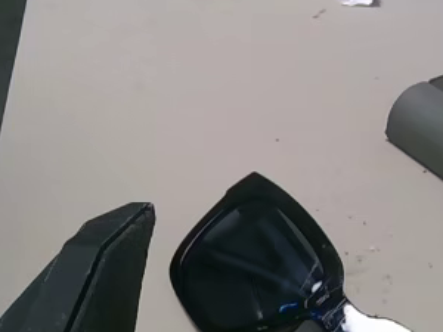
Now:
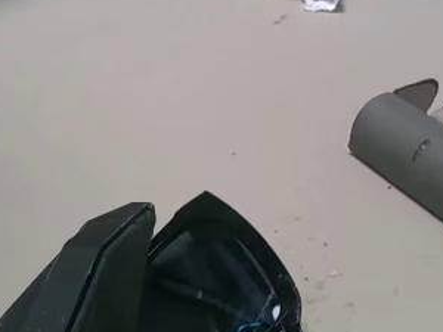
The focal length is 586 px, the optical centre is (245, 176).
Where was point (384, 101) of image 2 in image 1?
[420, 90]
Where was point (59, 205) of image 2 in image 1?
[118, 186]
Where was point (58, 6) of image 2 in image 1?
[108, 4]
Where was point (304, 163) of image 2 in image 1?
[343, 148]
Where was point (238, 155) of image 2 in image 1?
[281, 141]
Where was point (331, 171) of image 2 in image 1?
[368, 157]
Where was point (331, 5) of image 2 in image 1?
out of view
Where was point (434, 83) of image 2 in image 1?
out of view
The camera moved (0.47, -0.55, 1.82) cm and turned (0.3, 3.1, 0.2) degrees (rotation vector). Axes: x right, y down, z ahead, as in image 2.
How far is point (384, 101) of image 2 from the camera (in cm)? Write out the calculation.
In image 1: (420, 90)
Lens distortion: small
Without the rotation = (420, 90) rotated by (-0.3, -3.1, -0.2) degrees = (386, 94)
Disparity in y = 94 - 101 = -7 px, too small to triangulate
Depth ≈ 25.1 cm
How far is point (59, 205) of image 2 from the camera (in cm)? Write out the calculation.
In image 1: (118, 186)
Lens distortion: small
Without the rotation = (118, 186) rotated by (-0.3, -3.1, -0.2) degrees = (84, 190)
Disparity in x = 84 - 59 = 25 px
Pixels from centre = 84 - 245 = -161 px
Depth = (focal length × move right - pixels from centre × move ahead) / disparity = (586 × 0.47 - (-161) × 1.82) / 25 = (275.42 - (-293.02)) / 25 = 568.44 / 25 = 22.7 cm
